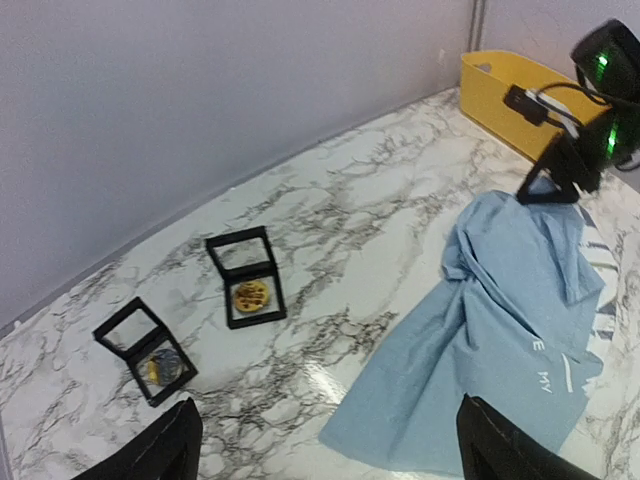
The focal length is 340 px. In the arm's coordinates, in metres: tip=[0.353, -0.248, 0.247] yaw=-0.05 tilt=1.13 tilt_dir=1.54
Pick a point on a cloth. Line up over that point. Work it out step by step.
Cloth: pixel (498, 334)
Where the gripper would land: (343, 463)
Error right in the image ~ 0.179 m
Error up in the image ~ 0.120 m
Image right, in the arm's axes = (cos(yaw), sin(yaw)) = (cos(-0.05), sin(-0.05)) = (0.999, -0.050)
Image up, in the arm's axes = (-sin(yaw), cos(yaw)) = (0.050, 0.999)
Move = error right * image right + error up * image up = 0.179 * (0.999, -0.050) + 0.120 * (0.050, 0.999) = (0.185, 0.111) m
Goal = tip + move = (0.353, -0.248) + (0.185, 0.111) = (0.538, -0.137) m
Length of the move = sqrt(0.185**2 + 0.111**2) = 0.216 m
Already lined up (within 0.02 m)? 0.216 >= 0.02, so no
